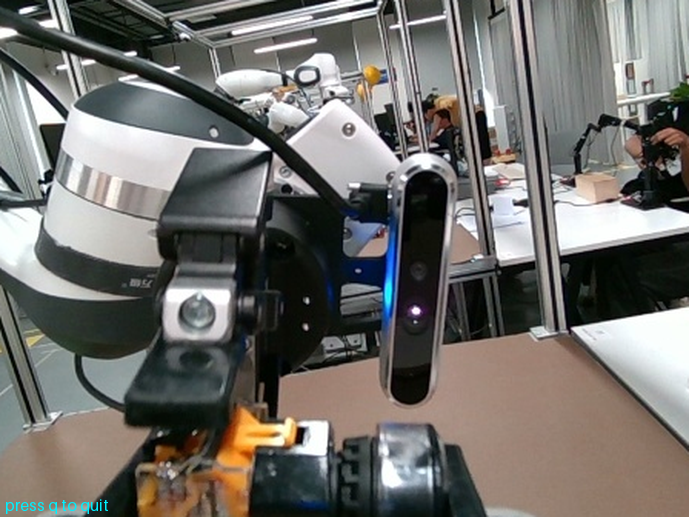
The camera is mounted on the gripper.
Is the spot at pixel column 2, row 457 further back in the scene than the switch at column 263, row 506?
yep

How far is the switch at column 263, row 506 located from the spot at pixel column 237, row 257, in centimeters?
5.8 centimeters

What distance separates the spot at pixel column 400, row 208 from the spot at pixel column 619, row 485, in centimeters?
74.7 centimeters

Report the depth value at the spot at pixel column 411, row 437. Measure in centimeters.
13.5 centimeters

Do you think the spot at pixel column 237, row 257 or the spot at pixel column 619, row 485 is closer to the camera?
the spot at pixel column 237, row 257

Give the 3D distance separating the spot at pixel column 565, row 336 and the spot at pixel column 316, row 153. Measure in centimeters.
111.7 centimeters

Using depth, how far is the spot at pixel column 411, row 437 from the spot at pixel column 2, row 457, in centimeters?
132.8 centimeters

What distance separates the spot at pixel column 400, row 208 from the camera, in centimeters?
19.9 centimeters

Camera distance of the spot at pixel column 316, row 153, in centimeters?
27.7 centimeters

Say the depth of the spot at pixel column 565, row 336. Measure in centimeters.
126.2 centimeters

